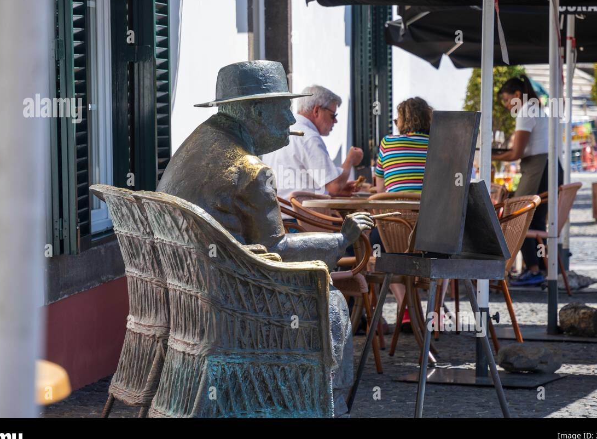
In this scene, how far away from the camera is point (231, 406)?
3433 mm

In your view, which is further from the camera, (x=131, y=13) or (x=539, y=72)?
(x=539, y=72)

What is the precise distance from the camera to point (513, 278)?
10220 millimetres

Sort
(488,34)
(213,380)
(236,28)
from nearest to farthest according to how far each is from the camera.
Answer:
(213,380)
(488,34)
(236,28)

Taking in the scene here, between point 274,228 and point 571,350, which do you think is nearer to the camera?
point 274,228

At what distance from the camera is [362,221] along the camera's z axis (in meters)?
4.05

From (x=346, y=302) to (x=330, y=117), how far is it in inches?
141

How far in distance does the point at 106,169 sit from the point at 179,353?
2.54 metres

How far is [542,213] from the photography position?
9.25 metres

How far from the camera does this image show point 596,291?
9.36m

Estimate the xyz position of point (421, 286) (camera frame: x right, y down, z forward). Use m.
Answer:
(0.76, 0.42, 6.02)

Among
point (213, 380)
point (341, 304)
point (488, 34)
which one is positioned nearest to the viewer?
point (213, 380)

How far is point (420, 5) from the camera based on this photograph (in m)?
7.24

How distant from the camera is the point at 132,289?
3.91 m

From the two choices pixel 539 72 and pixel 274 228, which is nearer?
pixel 274 228

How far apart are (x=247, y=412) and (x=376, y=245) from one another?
10.3ft

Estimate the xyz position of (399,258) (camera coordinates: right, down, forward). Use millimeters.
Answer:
(443, 173, 4282)

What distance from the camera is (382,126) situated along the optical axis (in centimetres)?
1352

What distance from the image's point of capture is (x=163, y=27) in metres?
5.99

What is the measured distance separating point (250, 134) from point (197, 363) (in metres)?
1.01

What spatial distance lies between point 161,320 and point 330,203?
185cm

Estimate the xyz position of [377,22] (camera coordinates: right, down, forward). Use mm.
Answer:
(1103, -2738, 13466)

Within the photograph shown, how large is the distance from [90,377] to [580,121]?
28597 millimetres
